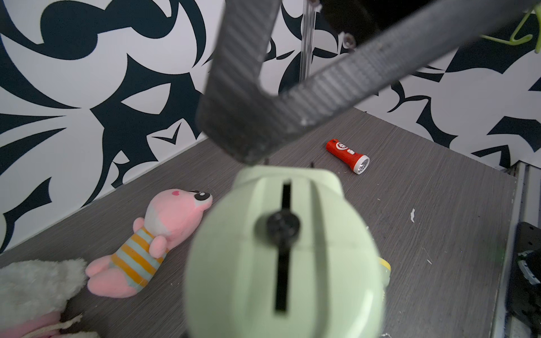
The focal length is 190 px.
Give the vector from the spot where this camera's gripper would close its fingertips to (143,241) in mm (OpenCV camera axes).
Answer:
(-223, 74, 224)

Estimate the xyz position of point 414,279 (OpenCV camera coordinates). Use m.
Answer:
(0.249, 0.198, 0.340)

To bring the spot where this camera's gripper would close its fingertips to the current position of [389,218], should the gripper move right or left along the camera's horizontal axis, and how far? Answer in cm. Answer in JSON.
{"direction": "right", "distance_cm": 25.0}

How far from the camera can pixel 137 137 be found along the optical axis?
484 mm

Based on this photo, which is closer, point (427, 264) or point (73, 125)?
point (427, 264)

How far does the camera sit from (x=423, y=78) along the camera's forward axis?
22.88 inches

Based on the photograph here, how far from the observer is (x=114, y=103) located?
0.420 m

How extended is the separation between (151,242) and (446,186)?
0.656 m

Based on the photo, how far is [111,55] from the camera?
384mm

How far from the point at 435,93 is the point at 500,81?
0.428 ft

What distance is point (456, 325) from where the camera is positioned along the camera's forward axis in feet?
0.975

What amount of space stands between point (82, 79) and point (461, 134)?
0.978 metres

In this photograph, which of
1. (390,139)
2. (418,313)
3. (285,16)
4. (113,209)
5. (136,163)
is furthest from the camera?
(285,16)

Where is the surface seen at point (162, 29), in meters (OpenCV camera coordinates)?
(-0.254, -0.277, 0.422)

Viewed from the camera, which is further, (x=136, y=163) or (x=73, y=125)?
(x=136, y=163)

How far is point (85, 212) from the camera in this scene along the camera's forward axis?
0.444m

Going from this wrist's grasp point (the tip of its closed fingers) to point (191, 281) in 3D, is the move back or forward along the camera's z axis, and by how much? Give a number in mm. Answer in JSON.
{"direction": "back", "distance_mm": 43}

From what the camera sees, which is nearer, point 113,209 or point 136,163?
point 113,209

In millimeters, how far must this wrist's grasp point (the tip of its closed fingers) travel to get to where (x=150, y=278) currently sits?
348

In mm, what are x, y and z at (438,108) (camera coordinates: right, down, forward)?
(508, -157, 592)

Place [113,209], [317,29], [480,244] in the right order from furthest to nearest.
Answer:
[317,29]
[113,209]
[480,244]

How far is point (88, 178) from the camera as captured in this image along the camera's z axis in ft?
1.466

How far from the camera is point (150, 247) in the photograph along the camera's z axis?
1.021 feet

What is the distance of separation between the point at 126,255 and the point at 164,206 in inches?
3.34

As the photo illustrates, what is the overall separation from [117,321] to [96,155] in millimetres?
330

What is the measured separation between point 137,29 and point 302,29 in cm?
58.5

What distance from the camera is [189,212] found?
35.7 centimetres
